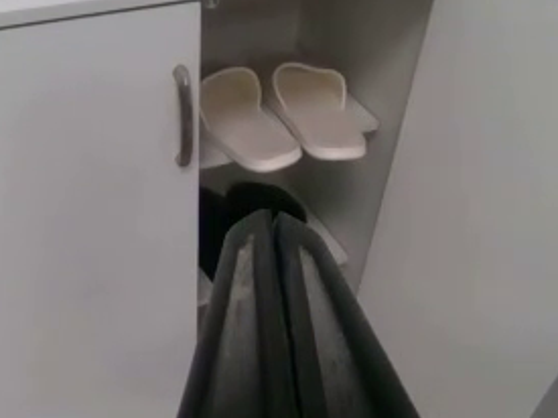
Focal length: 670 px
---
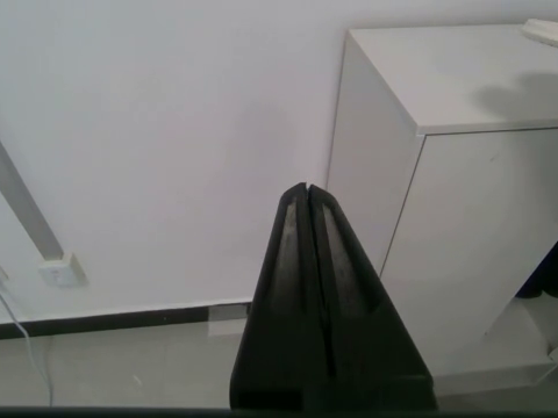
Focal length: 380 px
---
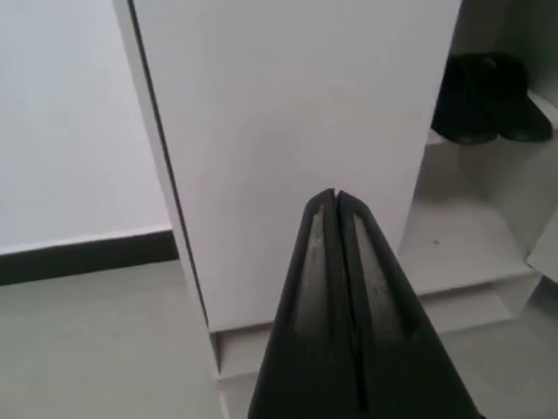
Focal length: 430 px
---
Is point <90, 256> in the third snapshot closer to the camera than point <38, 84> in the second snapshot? No.
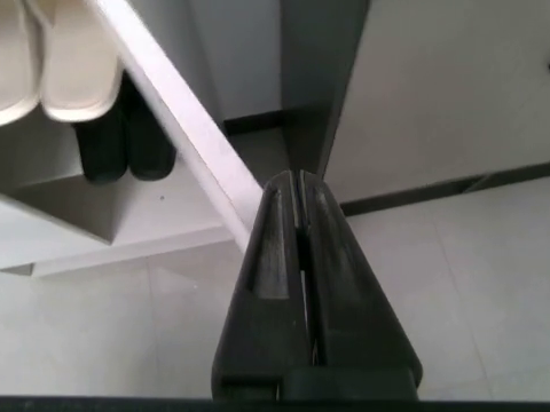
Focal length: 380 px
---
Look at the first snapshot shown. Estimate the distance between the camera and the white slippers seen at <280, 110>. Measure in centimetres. 84.1 cm.
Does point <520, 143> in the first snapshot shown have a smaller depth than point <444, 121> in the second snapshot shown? No.
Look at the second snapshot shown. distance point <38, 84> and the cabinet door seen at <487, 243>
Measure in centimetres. 74.5 cm.
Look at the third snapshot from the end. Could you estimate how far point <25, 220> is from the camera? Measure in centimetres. 79.0 cm.
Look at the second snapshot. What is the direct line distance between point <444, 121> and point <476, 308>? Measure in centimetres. 47.9 cm.
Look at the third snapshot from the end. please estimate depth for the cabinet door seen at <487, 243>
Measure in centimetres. 56.1 cm.
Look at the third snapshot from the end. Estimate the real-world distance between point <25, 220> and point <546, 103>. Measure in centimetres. 92.5 cm.
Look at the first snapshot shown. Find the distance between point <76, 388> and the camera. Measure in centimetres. 81.2 cm.
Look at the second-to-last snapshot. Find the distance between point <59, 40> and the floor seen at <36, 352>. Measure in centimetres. 52.5 cm.
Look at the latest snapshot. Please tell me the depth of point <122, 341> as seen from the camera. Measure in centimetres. 99.0 cm.
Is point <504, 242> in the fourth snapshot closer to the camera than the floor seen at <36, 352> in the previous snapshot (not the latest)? No.
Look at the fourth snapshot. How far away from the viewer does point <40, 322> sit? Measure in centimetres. 100.3 cm.
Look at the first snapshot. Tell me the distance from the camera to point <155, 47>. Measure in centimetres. 56.7 cm.
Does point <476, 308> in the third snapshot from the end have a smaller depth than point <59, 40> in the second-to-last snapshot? No.
